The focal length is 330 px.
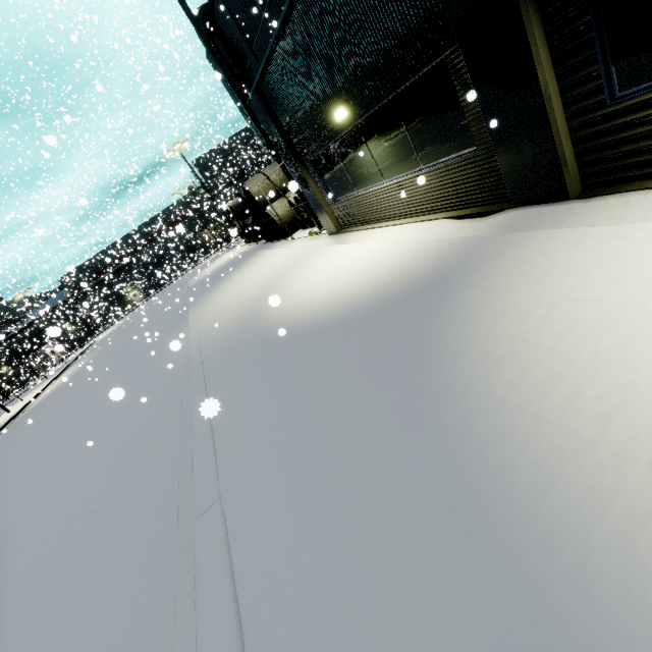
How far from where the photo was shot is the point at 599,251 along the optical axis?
3.30 m

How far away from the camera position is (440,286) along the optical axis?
4.47 metres

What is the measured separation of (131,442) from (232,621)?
595cm

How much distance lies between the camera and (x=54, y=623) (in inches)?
150

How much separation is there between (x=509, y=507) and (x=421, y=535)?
573 mm

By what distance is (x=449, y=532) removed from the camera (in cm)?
202

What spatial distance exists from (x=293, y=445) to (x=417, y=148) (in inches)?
251

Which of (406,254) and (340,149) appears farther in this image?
(340,149)

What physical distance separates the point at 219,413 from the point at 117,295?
2678 inches

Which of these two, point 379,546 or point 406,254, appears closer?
point 379,546

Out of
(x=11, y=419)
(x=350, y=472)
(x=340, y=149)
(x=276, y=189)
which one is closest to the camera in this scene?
(x=350, y=472)

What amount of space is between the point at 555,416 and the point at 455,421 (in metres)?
0.68

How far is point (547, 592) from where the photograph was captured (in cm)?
159

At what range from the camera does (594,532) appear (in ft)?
5.45

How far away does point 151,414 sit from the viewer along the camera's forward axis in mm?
7871

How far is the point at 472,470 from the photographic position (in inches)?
89.0

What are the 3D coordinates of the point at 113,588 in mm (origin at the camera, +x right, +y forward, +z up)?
(-2426, 3723, -2996)

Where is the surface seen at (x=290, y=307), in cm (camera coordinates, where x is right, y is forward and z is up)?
(-81, 752, 43)

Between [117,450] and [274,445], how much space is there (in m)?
5.46

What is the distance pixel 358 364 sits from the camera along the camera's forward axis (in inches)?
161

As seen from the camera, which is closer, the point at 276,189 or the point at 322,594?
the point at 322,594

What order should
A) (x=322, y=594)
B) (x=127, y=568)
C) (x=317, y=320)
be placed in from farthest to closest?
(x=317, y=320)
(x=127, y=568)
(x=322, y=594)

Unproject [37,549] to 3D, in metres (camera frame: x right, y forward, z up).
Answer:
(-4.93, 5.56, -3.82)
